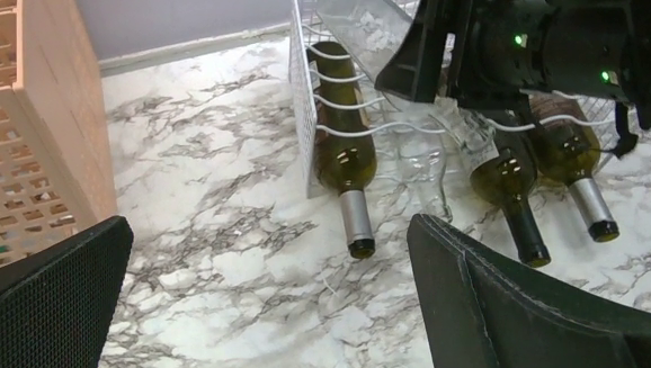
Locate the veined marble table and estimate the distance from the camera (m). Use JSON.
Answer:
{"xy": [239, 226], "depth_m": 0.560}

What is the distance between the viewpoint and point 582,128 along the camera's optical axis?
59.0 cm

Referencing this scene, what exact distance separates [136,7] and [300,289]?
1.462ft

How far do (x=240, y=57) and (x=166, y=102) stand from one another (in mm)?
135

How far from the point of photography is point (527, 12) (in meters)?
0.304

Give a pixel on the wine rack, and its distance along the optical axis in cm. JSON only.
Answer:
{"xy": [305, 113], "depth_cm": 56.2}

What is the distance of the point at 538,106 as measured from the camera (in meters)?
0.611

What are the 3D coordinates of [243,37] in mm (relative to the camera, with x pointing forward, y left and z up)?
(741, 128, 227)

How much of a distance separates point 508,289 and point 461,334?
2.4cm

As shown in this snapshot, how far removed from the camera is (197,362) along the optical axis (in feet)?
1.555

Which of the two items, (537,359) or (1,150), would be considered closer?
(537,359)

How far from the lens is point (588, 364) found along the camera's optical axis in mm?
65

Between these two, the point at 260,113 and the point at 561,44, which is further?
the point at 260,113

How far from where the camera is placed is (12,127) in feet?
1.048

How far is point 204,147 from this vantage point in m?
0.617

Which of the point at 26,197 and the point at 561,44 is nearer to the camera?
the point at 561,44

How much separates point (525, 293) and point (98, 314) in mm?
101

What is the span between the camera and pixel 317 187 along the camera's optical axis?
0.600 m

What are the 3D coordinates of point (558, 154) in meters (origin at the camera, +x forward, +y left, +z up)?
(0.588, -0.271, 0.035)

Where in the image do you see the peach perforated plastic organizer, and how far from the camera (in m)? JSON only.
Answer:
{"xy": [3, 102], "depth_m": 0.300}
